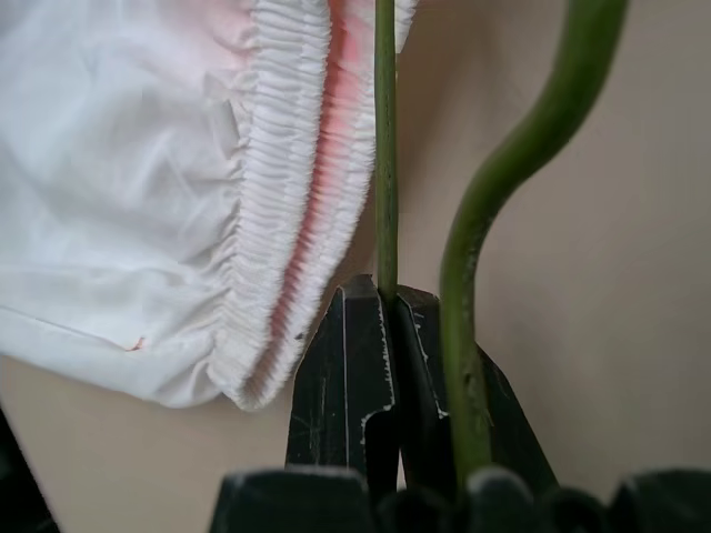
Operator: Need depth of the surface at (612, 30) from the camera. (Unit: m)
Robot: 0.046 meters
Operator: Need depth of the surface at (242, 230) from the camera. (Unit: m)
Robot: 0.143 meters
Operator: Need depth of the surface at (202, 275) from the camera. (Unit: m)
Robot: 0.156 meters
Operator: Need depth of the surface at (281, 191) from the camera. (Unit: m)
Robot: 0.133 meters
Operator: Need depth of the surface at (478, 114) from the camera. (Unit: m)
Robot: 0.139 meters
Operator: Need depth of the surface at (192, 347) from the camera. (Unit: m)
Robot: 0.161 meters
